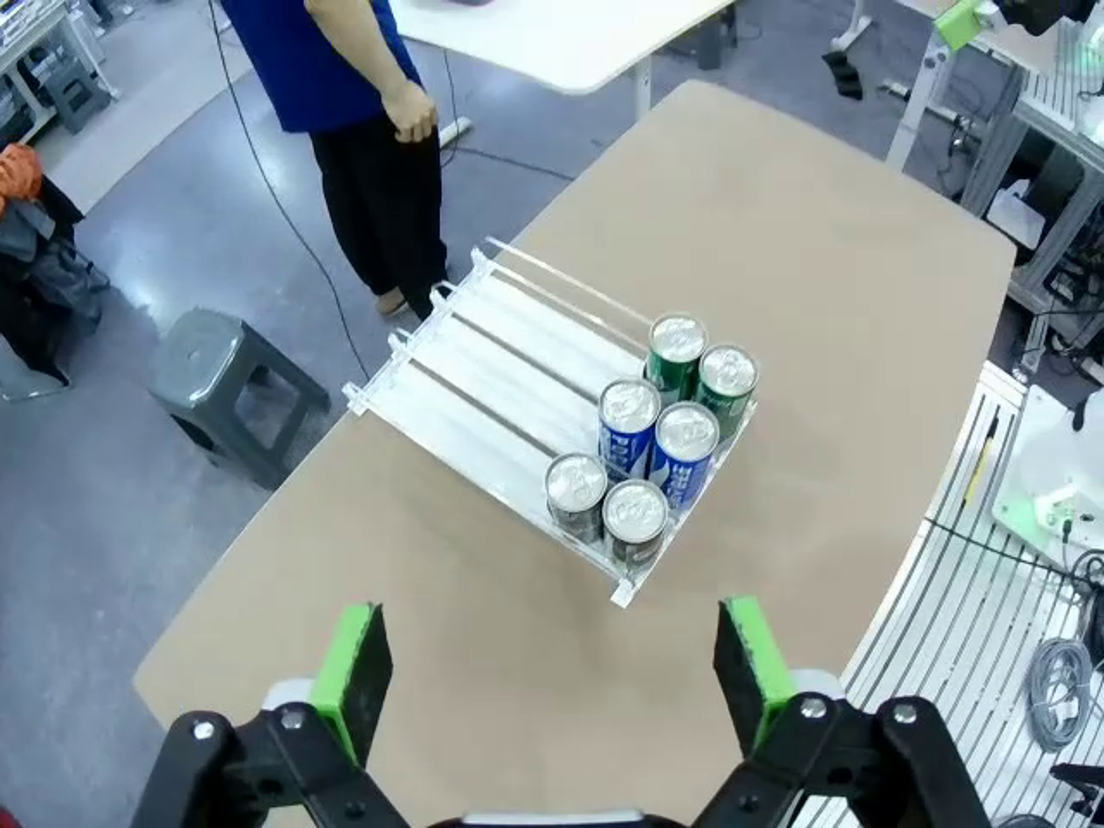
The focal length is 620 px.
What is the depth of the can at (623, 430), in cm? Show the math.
True span ≈ 4.4 cm
Endpoints: (599, 430), (652, 430)
Span in pixels = 652 − 599 = 53 px
Depth = focal length × true span / span in pixels = 620 × 4.4 / 53 = 51.5 cm
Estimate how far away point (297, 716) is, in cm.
9.3
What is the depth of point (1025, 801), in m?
0.520
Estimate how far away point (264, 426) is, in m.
1.679
